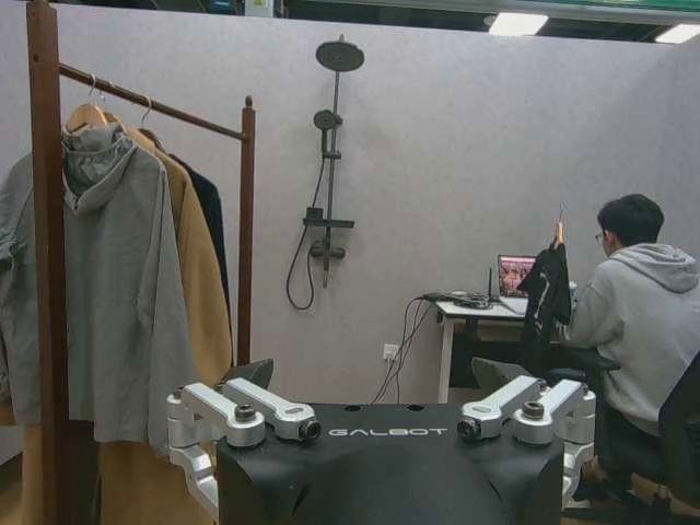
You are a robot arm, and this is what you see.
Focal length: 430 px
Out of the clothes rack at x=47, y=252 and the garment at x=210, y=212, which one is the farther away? That's the garment.
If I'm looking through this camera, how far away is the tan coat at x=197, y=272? It's about 0.96m away.
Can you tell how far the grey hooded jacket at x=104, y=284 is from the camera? It's about 0.91m away.
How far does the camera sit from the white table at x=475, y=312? About 1.99m.
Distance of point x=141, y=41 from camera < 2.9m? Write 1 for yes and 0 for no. 1
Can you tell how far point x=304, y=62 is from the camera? It's roughly 2.32m from the lens.
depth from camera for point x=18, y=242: Maybe 0.97m.
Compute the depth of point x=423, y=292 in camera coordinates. The depth is 2.46m.
